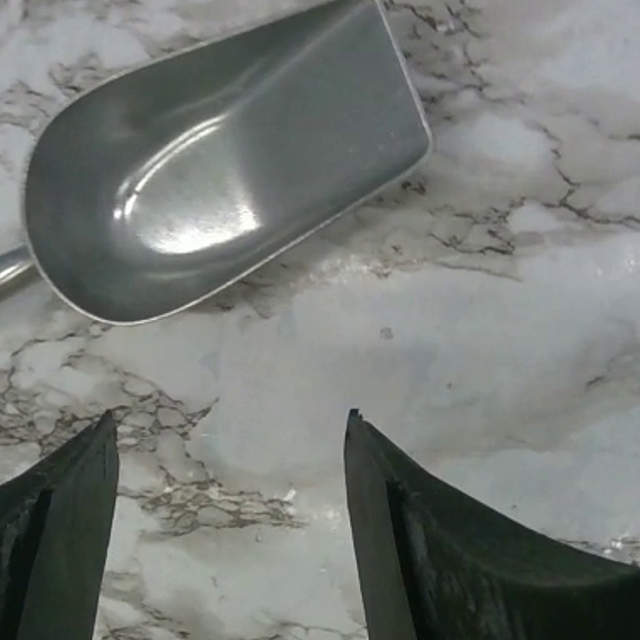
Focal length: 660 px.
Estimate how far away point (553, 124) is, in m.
0.205
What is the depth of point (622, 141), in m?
0.199
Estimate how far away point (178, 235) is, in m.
0.256
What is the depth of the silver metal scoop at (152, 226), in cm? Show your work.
Actual size ≈ 8.3 cm
Opposite edges: (86, 93), (191, 303)
Size in pixels = √((191 - 86)² + (303 - 93)²) = 235 px
Distance = focal length × actual size / size in pixels = 660 × 8.3 / 235 = 23.3 cm
